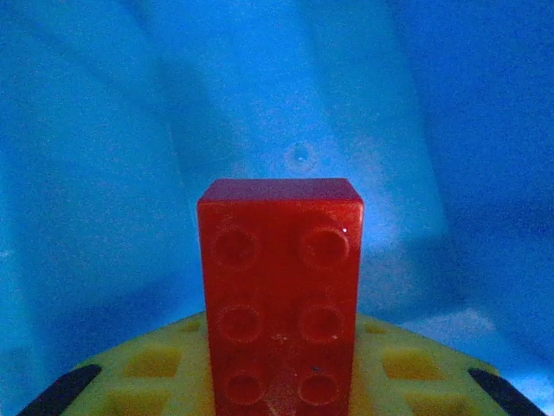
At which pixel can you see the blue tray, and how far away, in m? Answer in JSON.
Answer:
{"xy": [130, 129], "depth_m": 0.139}

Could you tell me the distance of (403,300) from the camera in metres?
0.17

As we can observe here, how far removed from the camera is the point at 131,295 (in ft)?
0.37

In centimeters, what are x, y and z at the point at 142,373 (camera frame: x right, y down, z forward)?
(-2.8, 3.5, 7.0)

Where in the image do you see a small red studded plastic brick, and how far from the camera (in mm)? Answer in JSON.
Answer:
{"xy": [280, 295], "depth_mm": 63}

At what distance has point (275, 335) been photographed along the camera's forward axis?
6.5 cm

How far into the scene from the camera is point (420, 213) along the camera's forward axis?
16.7cm

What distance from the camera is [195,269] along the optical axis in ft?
0.54

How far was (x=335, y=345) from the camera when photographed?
6.5 centimetres

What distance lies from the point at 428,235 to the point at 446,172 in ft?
0.11

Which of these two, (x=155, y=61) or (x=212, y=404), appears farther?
(x=155, y=61)

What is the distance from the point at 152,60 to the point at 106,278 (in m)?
0.12

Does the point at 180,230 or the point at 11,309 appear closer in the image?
the point at 11,309

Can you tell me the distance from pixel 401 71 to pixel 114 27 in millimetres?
135

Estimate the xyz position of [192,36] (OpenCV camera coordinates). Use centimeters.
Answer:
(-4.5, -9.0, 17.7)

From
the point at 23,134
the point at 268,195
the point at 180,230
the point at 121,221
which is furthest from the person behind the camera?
the point at 180,230

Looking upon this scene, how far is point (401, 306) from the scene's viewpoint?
168 mm

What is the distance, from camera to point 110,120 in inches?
4.98
